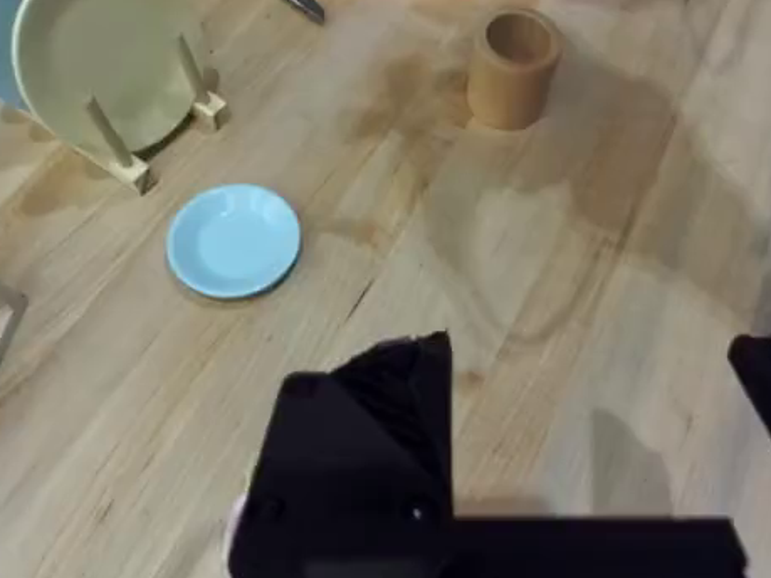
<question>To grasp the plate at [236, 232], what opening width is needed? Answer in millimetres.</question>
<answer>77mm.</answer>
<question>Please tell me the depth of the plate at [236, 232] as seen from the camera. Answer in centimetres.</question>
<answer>37.9cm.</answer>
